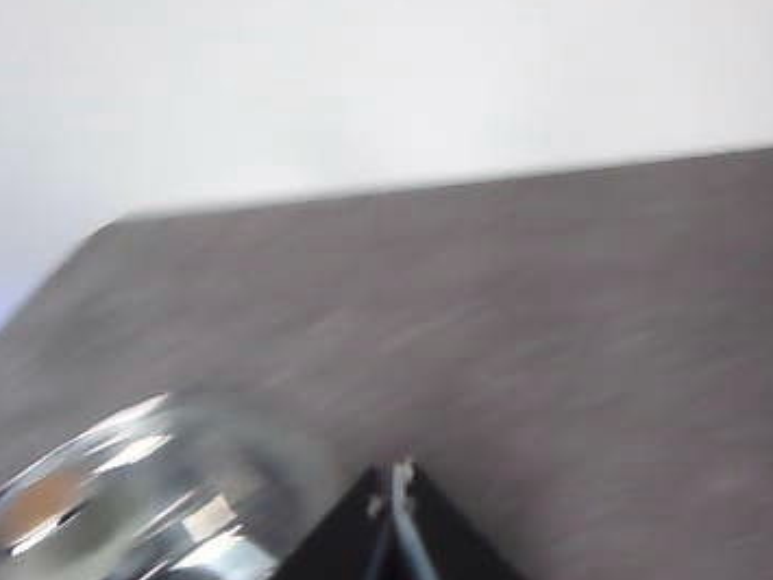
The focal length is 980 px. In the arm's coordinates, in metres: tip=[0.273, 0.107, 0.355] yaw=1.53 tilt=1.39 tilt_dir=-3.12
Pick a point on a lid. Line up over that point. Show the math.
Lid: at (105, 526)
Going straight down, the gripper lands: below the picture
Offset right in the picture ≈ -0.188 m
Offset up in the picture ≈ 0.211 m
Picture right, in the arm's axes = (cos(yaw), sin(yaw)) = (cos(1.53), sin(1.53)) = (0.041, 0.999)
Picture up, in the arm's axes = (-sin(yaw), cos(yaw)) = (-0.999, 0.041)
Move = offset right × picture right + offset up × picture up = -0.188 × (0.041, 0.999) + 0.211 × (-0.999, 0.041) = (-0.218, -0.179) m
Goal = tip + move = (0.273, 0.107) + (-0.218, -0.179) = (0.055, -0.072) m
Distance to move = √((-0.218)² + (-0.179)²) = 0.282 m
Already lined up (within 0.02 m)? 0.282 ≥ 0.02, so no
